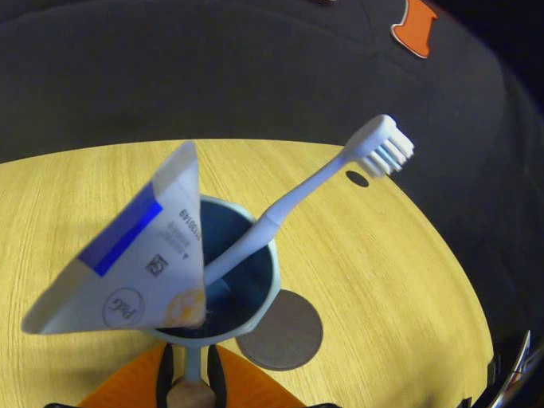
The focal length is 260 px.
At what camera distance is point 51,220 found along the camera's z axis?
19.1 centimetres

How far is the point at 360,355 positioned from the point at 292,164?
0.320m

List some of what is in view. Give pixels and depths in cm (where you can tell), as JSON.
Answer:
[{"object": "black cloth wall", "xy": [185, 83], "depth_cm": 30.5}, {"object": "round wooden knob", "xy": [191, 401], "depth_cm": 7.4}, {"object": "flat dark brown round coaster", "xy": [289, 338], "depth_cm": 19.2}, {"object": "pale blue-grey cup", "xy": [264, 298]}]

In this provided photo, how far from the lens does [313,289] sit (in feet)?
0.790

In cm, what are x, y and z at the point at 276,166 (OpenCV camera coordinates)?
(1.0, -6.4, 39.2)

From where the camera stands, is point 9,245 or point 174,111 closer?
point 9,245

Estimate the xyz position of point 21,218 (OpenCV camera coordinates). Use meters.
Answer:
(-0.265, 0.007, 0.175)

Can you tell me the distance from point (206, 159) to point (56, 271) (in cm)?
25.9

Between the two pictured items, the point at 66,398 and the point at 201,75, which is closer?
the point at 66,398

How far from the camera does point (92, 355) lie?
119mm

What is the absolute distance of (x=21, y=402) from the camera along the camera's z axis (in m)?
0.055

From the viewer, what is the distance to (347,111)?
1.525 feet

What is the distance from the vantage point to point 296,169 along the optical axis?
406 mm

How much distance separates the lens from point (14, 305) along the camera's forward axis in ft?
0.368

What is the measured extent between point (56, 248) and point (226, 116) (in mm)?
320

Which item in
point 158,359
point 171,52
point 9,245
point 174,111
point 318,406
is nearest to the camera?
point 318,406

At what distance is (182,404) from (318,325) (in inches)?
6.44

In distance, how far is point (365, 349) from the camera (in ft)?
0.685
